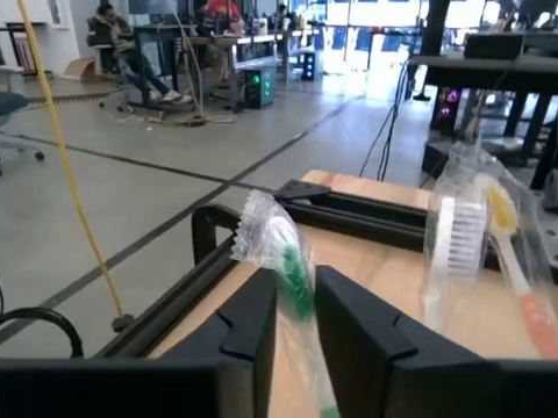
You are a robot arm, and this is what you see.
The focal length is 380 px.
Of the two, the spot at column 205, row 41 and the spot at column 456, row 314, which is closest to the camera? the spot at column 456, row 314
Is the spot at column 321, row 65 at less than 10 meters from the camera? yes
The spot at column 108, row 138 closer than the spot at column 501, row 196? no
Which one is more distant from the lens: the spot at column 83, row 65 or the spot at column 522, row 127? the spot at column 83, row 65
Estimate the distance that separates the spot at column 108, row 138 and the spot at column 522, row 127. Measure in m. about 4.04 meters
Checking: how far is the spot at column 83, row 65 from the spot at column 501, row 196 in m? about 6.11 meters
